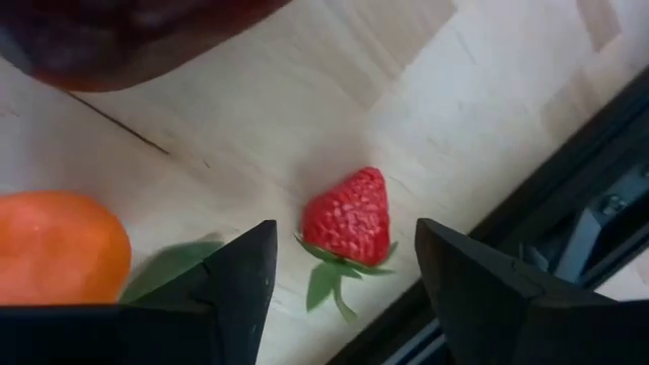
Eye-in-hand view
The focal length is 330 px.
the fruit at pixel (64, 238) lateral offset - 7.5 centimeters to the left.
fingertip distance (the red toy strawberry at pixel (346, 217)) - 0.8 centimeters.
